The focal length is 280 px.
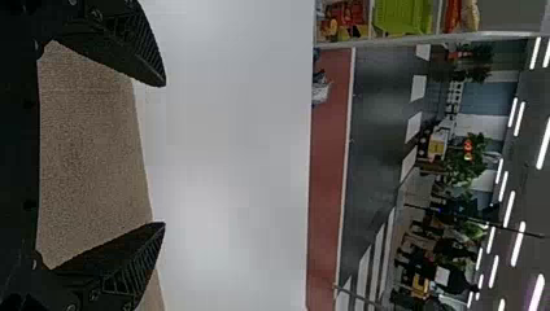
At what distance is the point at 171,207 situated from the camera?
12.96 inches

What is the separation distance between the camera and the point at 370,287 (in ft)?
16.652

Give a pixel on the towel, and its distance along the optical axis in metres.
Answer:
[91, 156], 0.244 metres

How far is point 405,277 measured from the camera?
6970 mm

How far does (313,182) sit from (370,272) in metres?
3.303

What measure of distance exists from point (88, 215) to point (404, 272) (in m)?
8.097

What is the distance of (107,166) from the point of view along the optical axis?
25.6cm

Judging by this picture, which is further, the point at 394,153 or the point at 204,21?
the point at 394,153

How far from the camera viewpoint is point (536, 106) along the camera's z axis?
7.662 m

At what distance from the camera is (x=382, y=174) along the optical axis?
15.379 ft

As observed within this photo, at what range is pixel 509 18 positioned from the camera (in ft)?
4.943

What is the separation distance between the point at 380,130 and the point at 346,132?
138.1 centimetres

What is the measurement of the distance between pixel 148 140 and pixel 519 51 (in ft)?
45.325

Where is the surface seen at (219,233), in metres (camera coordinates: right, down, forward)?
(-0.080, 0.116, 0.406)

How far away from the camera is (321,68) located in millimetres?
2341

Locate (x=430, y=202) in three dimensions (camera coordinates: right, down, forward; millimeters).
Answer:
(4623, 1453, 8337)

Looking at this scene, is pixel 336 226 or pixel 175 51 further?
pixel 336 226
